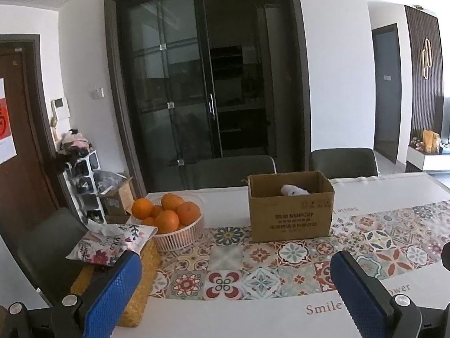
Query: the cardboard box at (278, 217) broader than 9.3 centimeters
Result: Yep.
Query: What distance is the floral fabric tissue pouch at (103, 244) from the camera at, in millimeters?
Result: Around 477 millimeters.
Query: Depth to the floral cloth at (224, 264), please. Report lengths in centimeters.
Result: Around 58.8 centimeters.
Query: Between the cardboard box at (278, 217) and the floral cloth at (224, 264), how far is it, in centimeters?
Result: Around 19.2 centimeters.
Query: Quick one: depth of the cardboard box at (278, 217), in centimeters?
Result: Around 60.6 centimeters.
